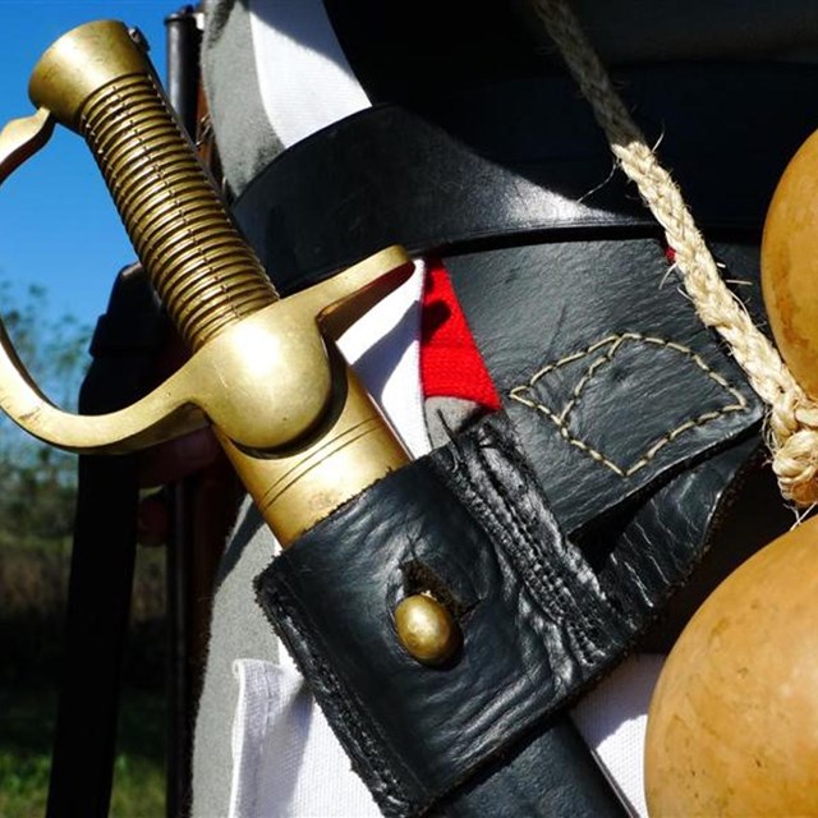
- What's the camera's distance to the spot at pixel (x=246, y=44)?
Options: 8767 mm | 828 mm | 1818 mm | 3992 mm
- 828 mm
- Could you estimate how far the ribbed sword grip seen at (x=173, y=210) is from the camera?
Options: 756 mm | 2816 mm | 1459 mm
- 756 mm
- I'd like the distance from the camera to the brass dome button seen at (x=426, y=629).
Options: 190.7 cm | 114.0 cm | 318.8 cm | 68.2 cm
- 68.2 cm
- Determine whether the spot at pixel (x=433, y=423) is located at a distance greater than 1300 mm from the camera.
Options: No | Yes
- No
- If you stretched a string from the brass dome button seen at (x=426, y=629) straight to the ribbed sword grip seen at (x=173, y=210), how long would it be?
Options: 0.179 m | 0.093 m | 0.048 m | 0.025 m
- 0.179 m
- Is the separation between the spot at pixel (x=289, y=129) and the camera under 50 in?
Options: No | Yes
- Yes
